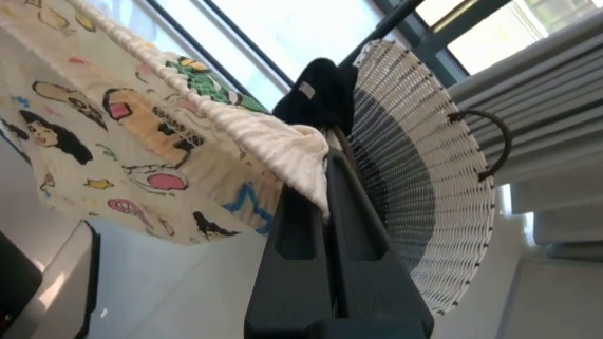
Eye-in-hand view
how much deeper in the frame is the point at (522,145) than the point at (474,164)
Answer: 498 millimetres
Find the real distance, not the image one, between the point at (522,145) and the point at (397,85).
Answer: 707 millimetres
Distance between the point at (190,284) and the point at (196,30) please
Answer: 658 millimetres
